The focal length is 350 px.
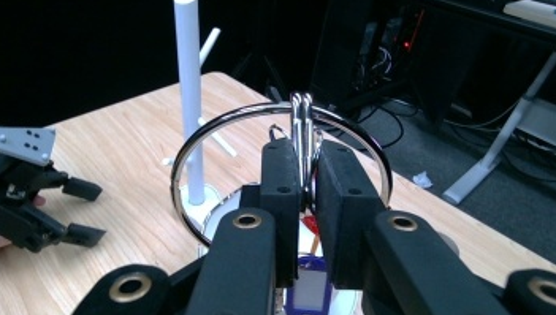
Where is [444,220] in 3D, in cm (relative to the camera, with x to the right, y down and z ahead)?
(22.5, 8.6, 46.6)

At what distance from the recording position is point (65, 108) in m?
1.025

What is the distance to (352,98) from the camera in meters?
1.762

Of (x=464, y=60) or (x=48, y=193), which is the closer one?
(x=48, y=193)

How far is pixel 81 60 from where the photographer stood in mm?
997

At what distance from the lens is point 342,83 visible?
165.7cm

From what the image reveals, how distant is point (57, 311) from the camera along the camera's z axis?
13.00 inches

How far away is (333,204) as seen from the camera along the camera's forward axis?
0.082 metres

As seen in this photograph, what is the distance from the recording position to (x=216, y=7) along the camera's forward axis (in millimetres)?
1322

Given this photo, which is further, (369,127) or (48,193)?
(369,127)

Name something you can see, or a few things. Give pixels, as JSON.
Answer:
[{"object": "ring", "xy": [195, 149]}, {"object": "blue tag", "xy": [306, 292]}]

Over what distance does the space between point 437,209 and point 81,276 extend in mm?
450

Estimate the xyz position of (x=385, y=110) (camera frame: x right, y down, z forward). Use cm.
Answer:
(60.8, -26.9, 194.6)

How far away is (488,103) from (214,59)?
4.819 feet

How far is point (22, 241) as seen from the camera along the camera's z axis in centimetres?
32.2

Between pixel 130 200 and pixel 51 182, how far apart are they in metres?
0.091

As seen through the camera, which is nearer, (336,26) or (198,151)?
(198,151)

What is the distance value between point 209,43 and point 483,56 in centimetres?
188.6
